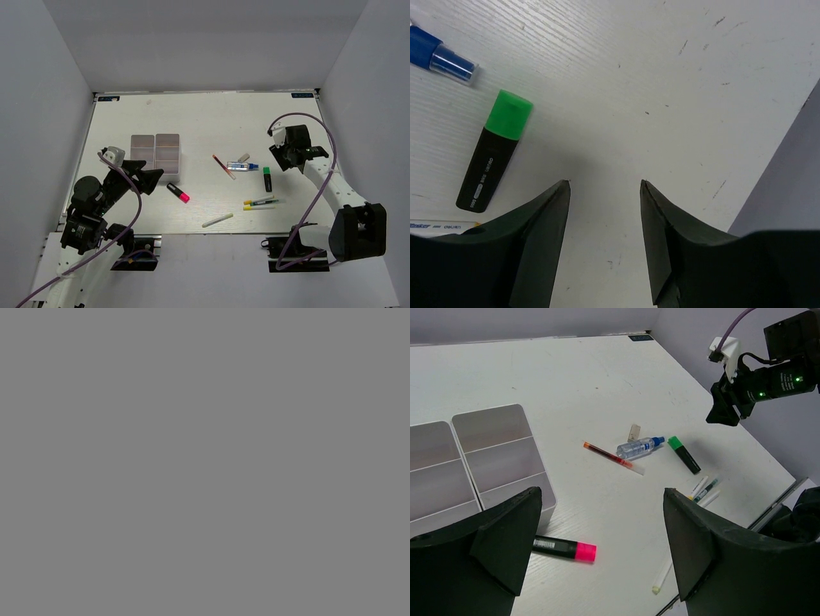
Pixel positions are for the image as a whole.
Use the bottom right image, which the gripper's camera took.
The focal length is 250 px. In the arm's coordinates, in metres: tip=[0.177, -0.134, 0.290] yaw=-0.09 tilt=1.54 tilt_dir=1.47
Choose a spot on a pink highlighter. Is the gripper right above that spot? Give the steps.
Pink highlighter: at (563, 549)
Where the gripper would land: (542, 588)
Error right in the picture ≈ 0.023 m
Error up in the picture ≈ 0.055 m
Picture right, in the arm's axes = (cos(yaw), sin(yaw)) = (cos(-0.09), sin(-0.09)) = (0.996, -0.090)
Picture up, in the arm's axes = (-sin(yaw), cos(yaw)) = (0.090, 0.996)
Move = error right * picture right + error up * picture up = 0.023 * (0.996, -0.090) + 0.055 * (0.090, 0.996) = (0.028, 0.053) m
New position = tip + move = (0.177, -0.134) + (0.028, 0.053) = (0.205, -0.081) m
Distance to move = sqrt(0.028^2 + 0.053^2) = 0.060 m
Lined up (within 0.02 m)? 0.060 >= 0.02, so no
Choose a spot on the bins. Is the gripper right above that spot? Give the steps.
Bins: at (493, 429)
Where the gripper would land: (542, 588)
Error right in the picture ≈ -0.116 m
Error up in the picture ≈ 0.191 m
Picture right, in the arm's axes = (cos(yaw), sin(yaw)) = (cos(-0.09), sin(-0.09)) = (0.996, -0.090)
Picture up, in the arm's axes = (-sin(yaw), cos(yaw)) = (0.090, 0.996)
Move = error right * picture right + error up * picture up = -0.116 * (0.996, -0.090) + 0.191 * (0.090, 0.996) = (-0.098, 0.201) m
New position = tip + move = (0.177, -0.134) + (-0.098, 0.201) = (0.079, 0.067) m
Distance to move = sqrt((-0.098)^2 + 0.201^2) = 0.224 m
Lined up (within 0.02 m)? 0.224 >= 0.02, so no
